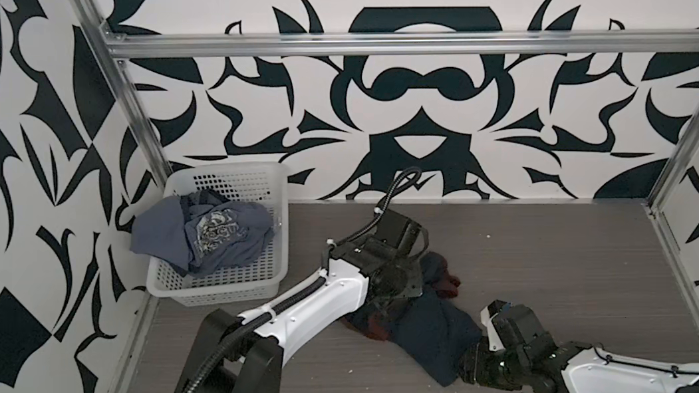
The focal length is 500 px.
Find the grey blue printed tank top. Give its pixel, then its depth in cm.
(179, 230), 103.0 cm
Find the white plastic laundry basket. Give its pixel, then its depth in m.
(265, 185), 1.202 m
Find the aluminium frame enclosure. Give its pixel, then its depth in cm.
(112, 45), 94.1 cm
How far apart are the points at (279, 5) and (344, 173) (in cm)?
40.4
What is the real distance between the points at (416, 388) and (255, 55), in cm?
71.3
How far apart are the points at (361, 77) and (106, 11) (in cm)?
47.8
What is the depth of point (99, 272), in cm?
96.4
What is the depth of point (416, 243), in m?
0.773
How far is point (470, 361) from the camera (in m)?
0.844
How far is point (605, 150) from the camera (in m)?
1.170
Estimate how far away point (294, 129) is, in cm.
112.6
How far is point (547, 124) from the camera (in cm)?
112.2
